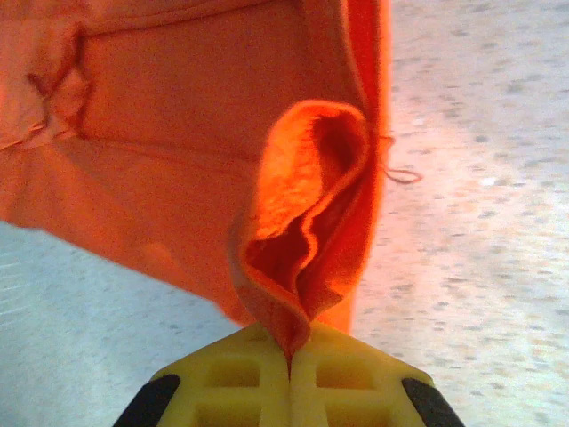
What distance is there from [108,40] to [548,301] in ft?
1.083

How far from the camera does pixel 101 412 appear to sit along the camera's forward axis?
0.325m

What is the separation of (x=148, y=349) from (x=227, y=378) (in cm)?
24.4

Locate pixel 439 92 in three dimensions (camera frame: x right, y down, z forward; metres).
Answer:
(0.072, -0.055, 0.159)

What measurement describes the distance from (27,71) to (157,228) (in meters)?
0.204

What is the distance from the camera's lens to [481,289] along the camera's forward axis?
156 millimetres

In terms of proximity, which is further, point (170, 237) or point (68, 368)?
point (68, 368)

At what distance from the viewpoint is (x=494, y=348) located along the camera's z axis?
0.508 feet

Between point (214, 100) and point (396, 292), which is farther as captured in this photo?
point (214, 100)

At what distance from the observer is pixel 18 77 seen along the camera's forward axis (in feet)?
1.035

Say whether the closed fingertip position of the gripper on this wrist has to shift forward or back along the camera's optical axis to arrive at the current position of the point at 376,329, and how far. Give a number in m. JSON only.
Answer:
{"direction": "forward", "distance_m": 0.090}

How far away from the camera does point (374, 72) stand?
17.0cm

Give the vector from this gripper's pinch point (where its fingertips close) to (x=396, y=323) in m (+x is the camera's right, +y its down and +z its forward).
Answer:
(0.056, 0.022, 0.084)

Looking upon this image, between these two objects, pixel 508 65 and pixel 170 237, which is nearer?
pixel 508 65

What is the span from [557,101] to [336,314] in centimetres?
13.8

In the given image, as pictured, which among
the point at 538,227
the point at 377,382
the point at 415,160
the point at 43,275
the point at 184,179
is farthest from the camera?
the point at 43,275

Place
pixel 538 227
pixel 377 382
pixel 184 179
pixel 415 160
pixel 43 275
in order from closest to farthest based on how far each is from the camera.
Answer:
pixel 377 382, pixel 538 227, pixel 415 160, pixel 184 179, pixel 43 275

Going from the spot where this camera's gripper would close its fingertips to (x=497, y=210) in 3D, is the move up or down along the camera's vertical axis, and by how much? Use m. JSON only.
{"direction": "up", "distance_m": 0.035}

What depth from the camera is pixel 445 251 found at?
0.163 m

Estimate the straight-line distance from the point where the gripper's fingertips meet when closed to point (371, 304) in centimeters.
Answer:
10.2

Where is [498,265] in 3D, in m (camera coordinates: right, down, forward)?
(0.095, 0.023, 0.152)

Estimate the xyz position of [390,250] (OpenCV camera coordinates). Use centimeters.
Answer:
(5.4, 1.9, 17.6)

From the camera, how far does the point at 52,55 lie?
0.291 meters

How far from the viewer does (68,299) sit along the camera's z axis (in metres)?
0.340

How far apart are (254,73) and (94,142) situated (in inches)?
6.35

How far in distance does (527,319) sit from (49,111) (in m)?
0.372

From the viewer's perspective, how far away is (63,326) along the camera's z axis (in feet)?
1.143
